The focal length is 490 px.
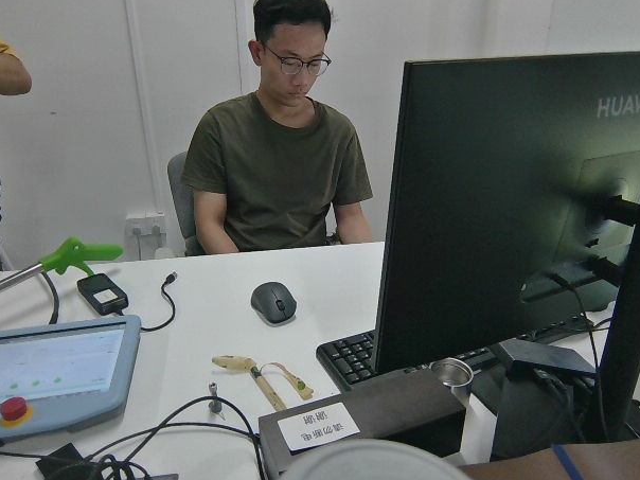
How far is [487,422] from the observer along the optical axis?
0.63 meters

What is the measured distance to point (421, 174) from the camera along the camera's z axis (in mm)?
419

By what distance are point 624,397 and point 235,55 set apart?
1.91m

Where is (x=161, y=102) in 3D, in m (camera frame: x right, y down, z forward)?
(-0.667, -0.581, 2.071)

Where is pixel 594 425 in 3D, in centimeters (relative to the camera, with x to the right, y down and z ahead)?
(32.1, 21.6, 56.7)

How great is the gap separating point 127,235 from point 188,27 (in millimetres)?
946

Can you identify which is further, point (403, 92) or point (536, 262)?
point (536, 262)

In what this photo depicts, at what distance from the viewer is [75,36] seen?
191.7cm

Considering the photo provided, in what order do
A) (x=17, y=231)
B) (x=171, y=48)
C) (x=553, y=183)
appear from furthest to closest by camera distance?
(x=17, y=231)
(x=171, y=48)
(x=553, y=183)

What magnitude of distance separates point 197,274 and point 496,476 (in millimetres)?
703

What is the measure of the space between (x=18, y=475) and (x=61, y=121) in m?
1.80

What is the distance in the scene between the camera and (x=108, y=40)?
1943mm

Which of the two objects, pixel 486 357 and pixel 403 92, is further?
pixel 486 357

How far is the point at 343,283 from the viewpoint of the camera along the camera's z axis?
95.4 centimetres

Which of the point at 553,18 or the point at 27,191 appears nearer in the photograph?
the point at 553,18

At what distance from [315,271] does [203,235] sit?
1.372 ft

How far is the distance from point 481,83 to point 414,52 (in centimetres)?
192.9

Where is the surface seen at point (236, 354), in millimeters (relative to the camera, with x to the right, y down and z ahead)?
(-129, 178, 760)

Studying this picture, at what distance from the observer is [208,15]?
197.1 centimetres

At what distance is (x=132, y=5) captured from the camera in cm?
190.8

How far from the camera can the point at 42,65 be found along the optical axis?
193.6 cm

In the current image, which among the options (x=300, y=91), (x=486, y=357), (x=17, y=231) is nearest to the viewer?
(x=486, y=357)

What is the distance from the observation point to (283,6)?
1.13 m
